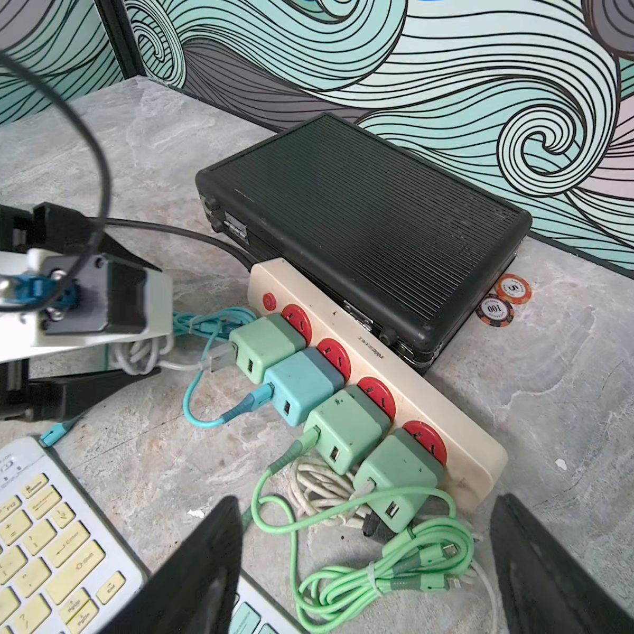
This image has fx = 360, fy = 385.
If the goal is clearance from the cream power strip at (463, 439), is the correct sideways move for the gripper right or left?
Left.
Which item is farther from the fingertips of the robot's gripper, the far-end charger at (397, 471) or the loose teal plug at (56, 434)?
The loose teal plug.
